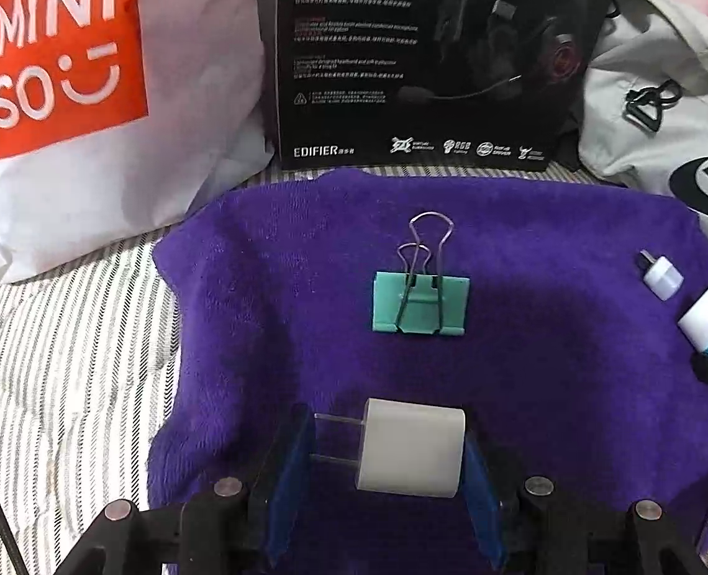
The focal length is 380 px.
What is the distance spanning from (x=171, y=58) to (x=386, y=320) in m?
0.148

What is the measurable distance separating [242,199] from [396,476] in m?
0.139

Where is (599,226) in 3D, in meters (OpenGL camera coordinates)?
(0.159, 0.043, -0.211)

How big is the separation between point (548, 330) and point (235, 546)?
168 mm

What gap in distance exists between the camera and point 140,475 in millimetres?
126

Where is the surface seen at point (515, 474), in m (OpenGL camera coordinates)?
(0.036, -0.042, -0.074)

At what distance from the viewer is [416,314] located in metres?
0.163

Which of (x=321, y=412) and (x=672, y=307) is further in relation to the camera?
(x=672, y=307)

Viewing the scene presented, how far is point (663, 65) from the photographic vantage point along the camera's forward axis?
0.175 metres

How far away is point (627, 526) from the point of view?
5.3cm

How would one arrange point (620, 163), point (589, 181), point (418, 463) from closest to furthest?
point (418, 463) → point (620, 163) → point (589, 181)

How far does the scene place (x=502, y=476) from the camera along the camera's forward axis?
0.241ft

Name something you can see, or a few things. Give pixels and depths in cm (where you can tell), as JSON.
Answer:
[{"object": "headset box", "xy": [438, 28], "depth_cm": 17.8}, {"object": "small cap", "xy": [660, 276], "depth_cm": 18.2}, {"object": "charger plug", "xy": [411, 456], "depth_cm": 9.1}, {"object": "shopping bag", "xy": [77, 71]}, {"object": "towel", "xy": [512, 271], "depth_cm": 19.3}, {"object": "binder clip", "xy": [420, 303], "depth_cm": 16.2}]

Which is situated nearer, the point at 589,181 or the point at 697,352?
the point at 697,352

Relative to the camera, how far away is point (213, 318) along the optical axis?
0.444ft

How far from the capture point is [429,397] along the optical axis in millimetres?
149

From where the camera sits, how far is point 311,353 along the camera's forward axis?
0.158 metres

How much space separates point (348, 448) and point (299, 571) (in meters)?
0.051
